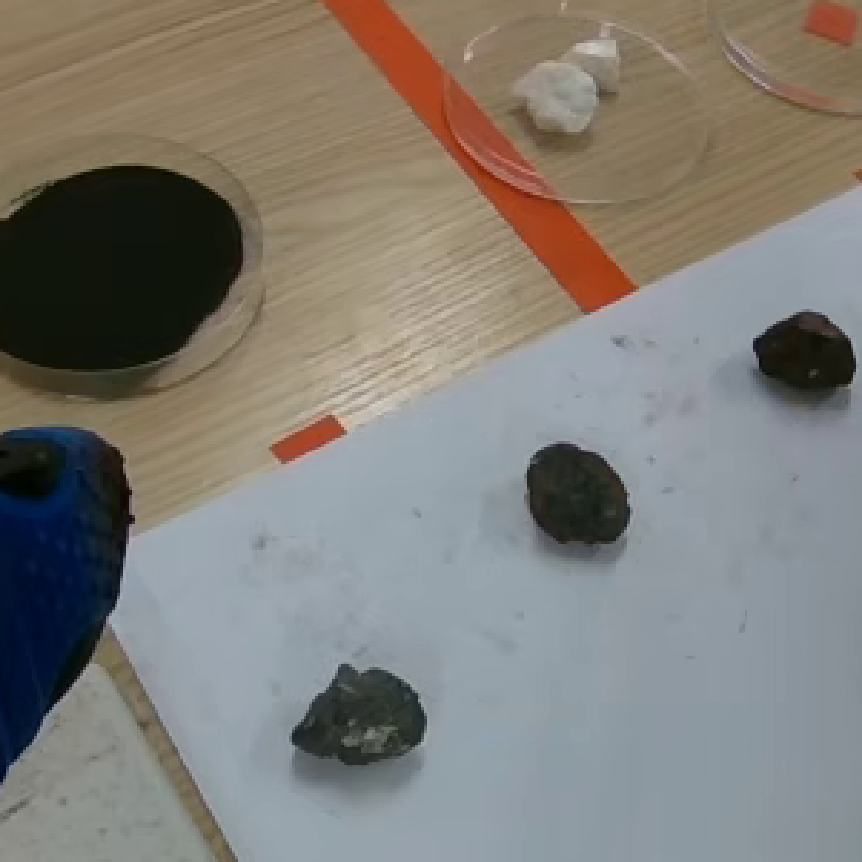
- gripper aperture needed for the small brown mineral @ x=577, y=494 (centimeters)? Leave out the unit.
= 2.5
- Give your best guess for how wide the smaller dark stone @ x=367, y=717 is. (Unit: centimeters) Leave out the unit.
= 2.6
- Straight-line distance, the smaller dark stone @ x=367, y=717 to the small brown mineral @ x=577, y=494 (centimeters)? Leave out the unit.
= 7.8
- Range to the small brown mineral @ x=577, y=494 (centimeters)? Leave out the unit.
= 28.4
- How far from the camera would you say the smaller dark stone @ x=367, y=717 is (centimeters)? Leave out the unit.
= 24.8
